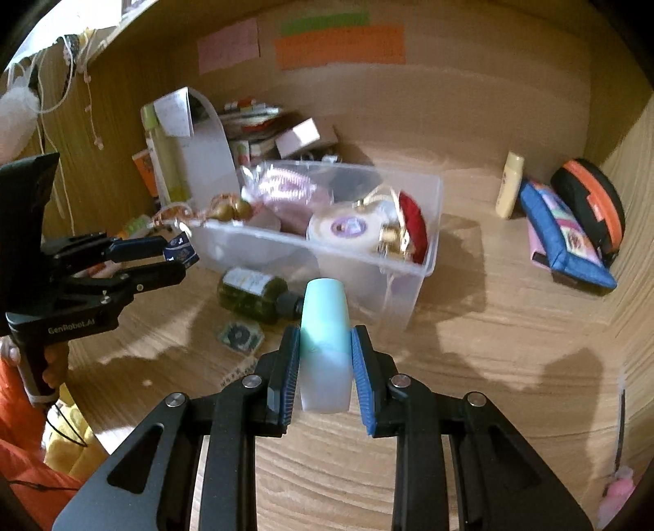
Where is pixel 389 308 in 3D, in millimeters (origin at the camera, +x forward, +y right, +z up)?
(185, 50, -27)

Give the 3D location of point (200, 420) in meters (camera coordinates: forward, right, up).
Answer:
(0.061, -0.038, -0.045)

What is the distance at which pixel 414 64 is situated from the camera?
0.835ft

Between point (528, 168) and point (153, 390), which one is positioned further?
point (528, 168)

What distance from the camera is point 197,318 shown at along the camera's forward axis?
0.742 ft

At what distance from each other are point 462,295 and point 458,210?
175mm

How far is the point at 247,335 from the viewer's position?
19.5cm

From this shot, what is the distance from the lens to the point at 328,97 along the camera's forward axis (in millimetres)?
337

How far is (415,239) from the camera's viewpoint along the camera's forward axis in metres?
0.162

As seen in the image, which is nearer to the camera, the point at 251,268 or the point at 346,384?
the point at 346,384

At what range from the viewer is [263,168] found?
0.679 feet

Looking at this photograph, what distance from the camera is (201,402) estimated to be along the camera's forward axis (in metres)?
0.068

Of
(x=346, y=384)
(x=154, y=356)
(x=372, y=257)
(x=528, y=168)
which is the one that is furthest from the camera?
(x=528, y=168)

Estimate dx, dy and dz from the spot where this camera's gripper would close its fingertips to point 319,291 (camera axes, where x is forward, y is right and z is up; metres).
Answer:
(0.005, -0.003, 0.026)

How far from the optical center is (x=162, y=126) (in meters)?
0.299

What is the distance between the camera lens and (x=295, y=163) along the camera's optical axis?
0.310 metres

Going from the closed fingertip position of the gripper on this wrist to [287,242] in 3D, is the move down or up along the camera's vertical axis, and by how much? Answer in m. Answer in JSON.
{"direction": "up", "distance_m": 0.058}

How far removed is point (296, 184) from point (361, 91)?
0.244 meters

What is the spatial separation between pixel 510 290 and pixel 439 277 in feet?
0.276

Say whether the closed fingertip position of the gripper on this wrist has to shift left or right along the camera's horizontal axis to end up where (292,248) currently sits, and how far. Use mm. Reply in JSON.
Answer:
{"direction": "left", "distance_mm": 24}

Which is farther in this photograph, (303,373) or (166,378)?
(166,378)

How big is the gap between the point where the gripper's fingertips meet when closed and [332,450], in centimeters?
7.9

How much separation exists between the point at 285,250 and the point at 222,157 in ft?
0.788

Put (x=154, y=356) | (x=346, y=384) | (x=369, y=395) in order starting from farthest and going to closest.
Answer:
(x=154, y=356)
(x=346, y=384)
(x=369, y=395)

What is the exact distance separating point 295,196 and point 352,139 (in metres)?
0.241

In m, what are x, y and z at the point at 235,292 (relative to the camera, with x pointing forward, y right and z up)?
(0.201, -0.073, -0.017)

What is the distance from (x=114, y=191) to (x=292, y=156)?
0.346 metres
